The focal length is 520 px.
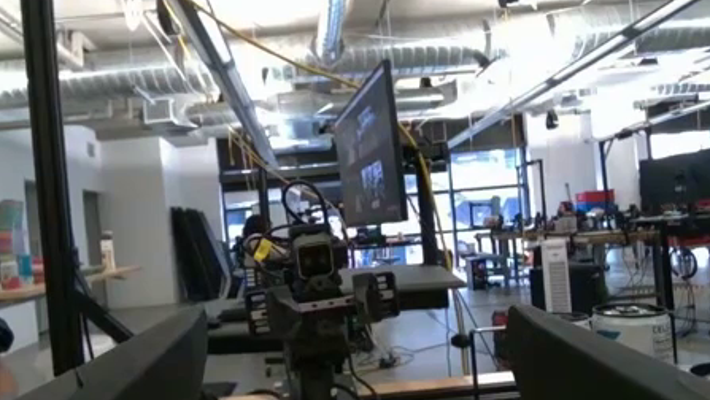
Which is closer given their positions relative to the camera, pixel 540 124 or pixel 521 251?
pixel 521 251

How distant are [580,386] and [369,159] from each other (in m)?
1.248

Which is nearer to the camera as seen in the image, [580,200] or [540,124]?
[580,200]

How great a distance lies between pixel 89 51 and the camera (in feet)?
12.429

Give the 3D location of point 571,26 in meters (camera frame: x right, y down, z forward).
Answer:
(1.588, -1.280, 4.039)

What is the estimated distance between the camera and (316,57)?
3963 mm

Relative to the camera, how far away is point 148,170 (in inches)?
193.83

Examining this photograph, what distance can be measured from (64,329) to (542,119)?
522.2 cm

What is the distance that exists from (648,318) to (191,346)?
447 millimetres

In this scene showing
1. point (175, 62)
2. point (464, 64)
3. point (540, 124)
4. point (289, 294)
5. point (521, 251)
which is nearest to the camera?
point (289, 294)

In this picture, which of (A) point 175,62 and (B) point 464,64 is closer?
(A) point 175,62

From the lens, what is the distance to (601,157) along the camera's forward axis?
5.236 metres

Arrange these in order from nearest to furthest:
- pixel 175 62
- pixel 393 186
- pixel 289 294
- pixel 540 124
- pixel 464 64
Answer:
pixel 289 294 < pixel 393 186 < pixel 175 62 < pixel 464 64 < pixel 540 124

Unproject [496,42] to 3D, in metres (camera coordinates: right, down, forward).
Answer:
(1.059, -1.189, 4.088)

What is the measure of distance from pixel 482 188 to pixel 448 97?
3.098 feet

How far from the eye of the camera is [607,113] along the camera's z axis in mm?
5228

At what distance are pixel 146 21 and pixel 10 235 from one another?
6.099 feet

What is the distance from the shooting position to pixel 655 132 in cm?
517.1

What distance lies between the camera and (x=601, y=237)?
396.8 cm

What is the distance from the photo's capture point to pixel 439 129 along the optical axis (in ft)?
17.251

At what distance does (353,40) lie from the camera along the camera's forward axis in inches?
158.07

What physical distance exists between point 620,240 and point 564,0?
1795mm

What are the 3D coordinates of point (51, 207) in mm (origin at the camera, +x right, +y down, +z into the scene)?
(-406, 9, 658)
